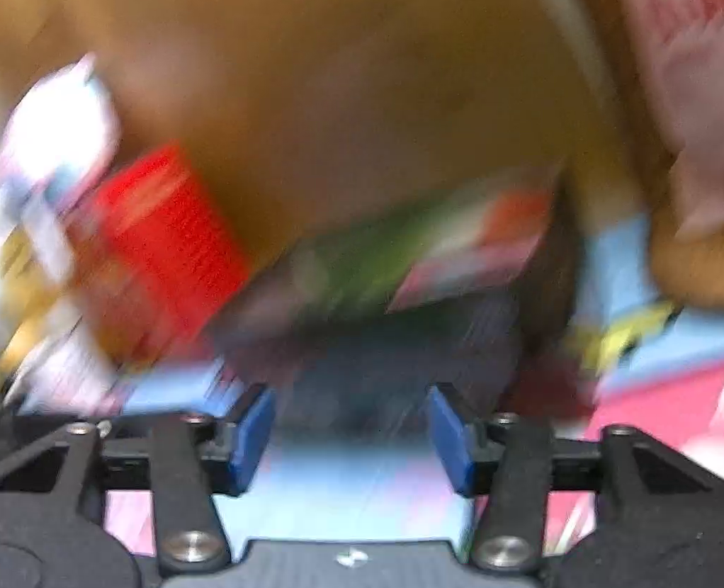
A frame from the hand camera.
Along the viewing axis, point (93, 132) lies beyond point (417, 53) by 5 inches.
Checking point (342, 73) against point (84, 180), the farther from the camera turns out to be point (84, 180).
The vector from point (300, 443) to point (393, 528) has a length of 3 inches.
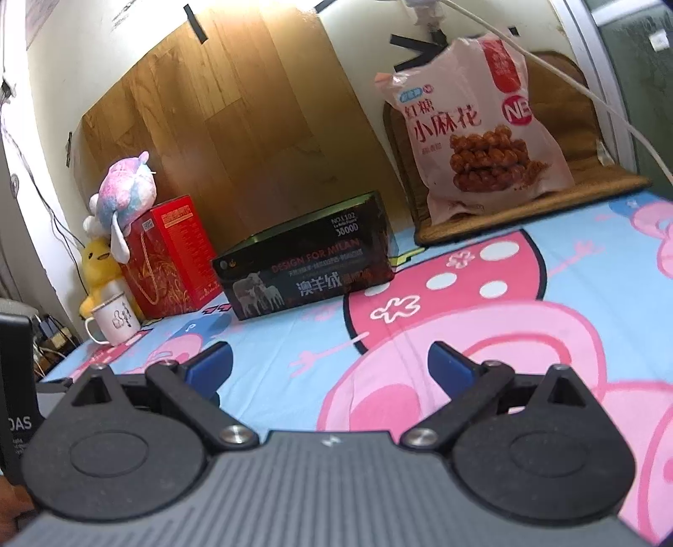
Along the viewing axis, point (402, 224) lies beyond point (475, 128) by 7 inches.
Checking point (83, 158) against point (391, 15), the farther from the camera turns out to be point (83, 158).
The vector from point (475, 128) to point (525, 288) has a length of 8 inches.
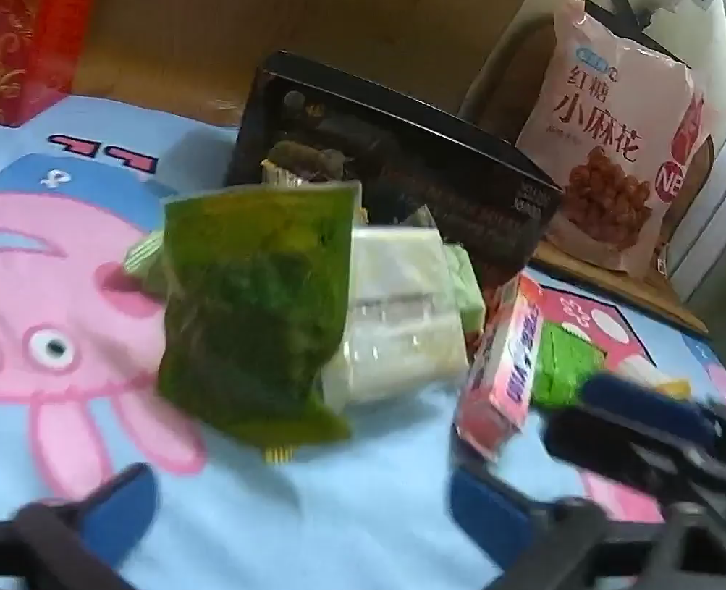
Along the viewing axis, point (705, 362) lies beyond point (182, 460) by 10 inches.
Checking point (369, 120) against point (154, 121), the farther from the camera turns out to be point (154, 121).
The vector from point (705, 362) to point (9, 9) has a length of 24 inches.
